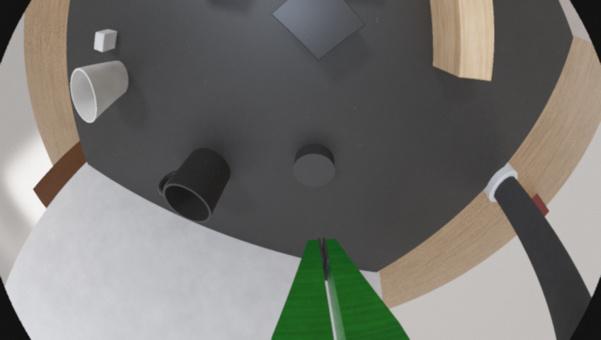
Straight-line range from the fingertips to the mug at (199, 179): 21.6 cm.
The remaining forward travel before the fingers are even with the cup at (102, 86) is 12.5 cm.
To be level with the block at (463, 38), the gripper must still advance 7.4 cm.
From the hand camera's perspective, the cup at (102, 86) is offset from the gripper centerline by 11.8 cm up.
